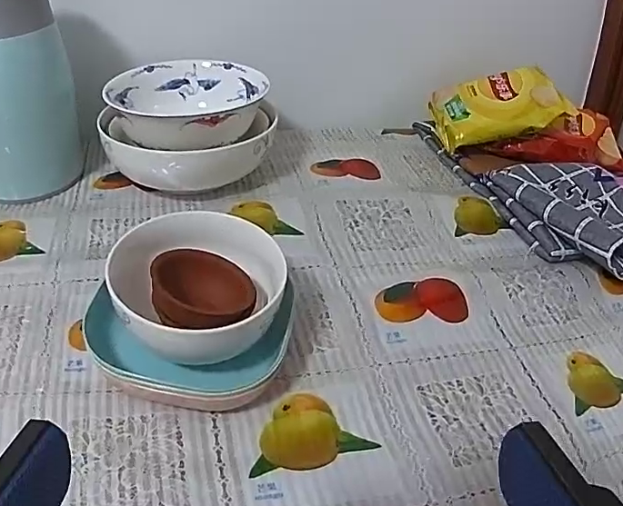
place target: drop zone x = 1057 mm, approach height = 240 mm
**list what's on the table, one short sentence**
There are stacked bowls, plates, snack packets, a folded cloth and a pale blue container with a grey top.

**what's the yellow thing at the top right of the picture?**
a yellow snack packet

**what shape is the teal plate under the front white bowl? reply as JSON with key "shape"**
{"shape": "rounded square"}

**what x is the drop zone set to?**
1057 mm

**Looking at this photo, what's the depth of the blue-patterned bowl at pixel [185, 100] in cm?**
63.9cm

